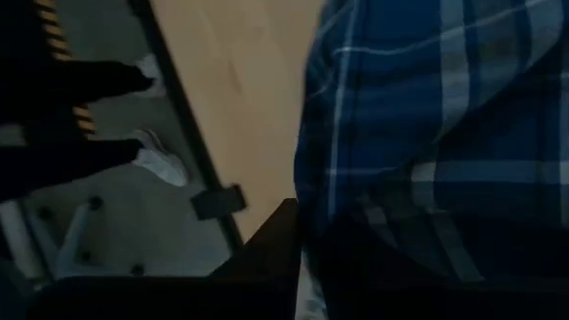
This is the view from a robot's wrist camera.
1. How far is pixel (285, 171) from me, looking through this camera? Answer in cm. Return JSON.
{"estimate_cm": 28.6}
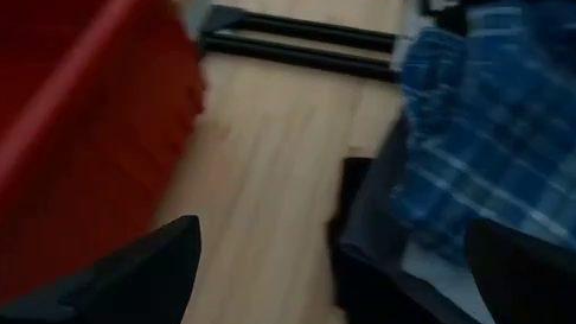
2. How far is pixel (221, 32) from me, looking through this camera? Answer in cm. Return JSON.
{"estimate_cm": 59.7}
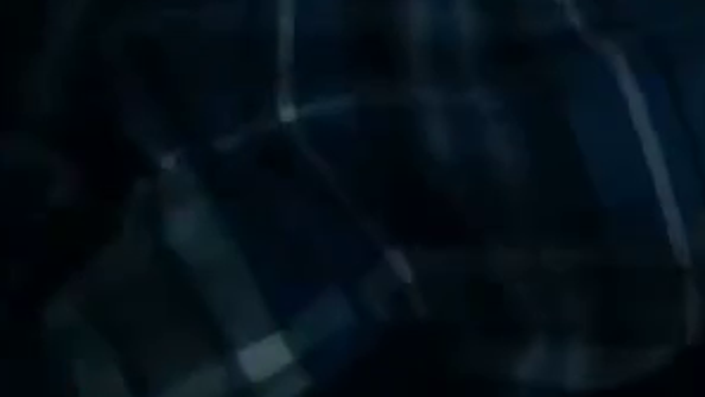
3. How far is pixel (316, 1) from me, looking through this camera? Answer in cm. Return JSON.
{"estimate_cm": 14.5}
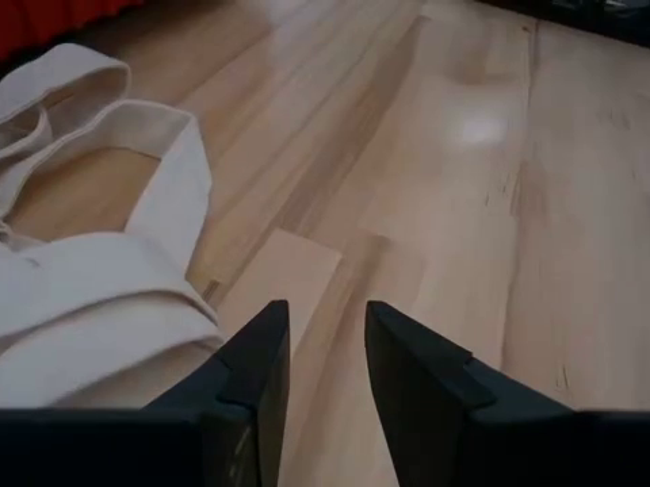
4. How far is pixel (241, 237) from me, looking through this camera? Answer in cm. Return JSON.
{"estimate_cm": 24.0}
